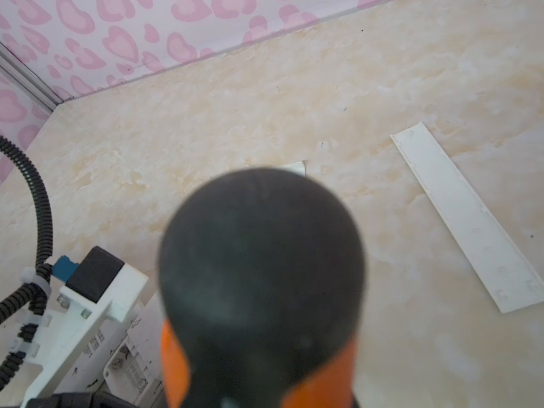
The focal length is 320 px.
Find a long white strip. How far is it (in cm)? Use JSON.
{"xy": [512, 281], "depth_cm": 19.8}
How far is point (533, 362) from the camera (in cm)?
17.6
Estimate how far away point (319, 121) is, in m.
0.35
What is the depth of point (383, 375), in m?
0.20
